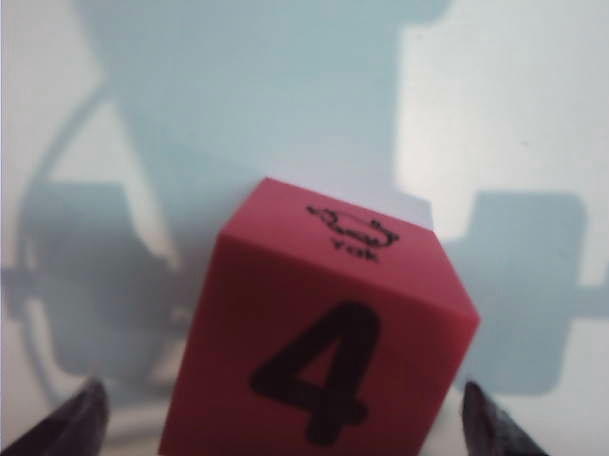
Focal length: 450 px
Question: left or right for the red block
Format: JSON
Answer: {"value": "right"}

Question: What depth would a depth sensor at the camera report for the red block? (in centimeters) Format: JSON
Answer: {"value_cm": 8.6}

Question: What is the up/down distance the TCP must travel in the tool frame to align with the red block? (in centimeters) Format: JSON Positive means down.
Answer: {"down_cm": -2.0}

